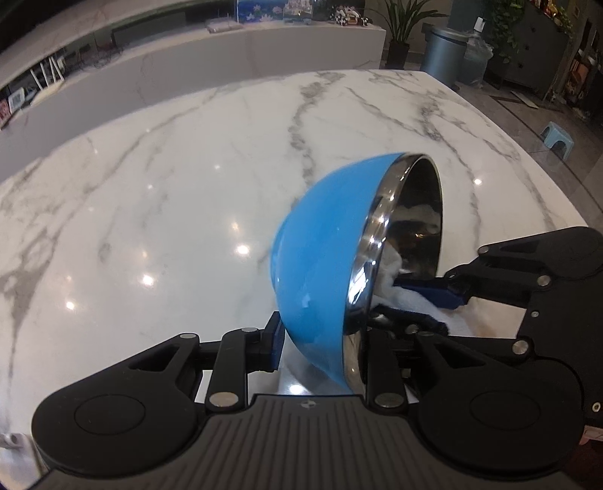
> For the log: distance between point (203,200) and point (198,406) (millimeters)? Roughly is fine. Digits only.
221
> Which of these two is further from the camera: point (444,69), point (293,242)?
point (444,69)
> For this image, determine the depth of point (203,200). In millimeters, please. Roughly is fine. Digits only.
249
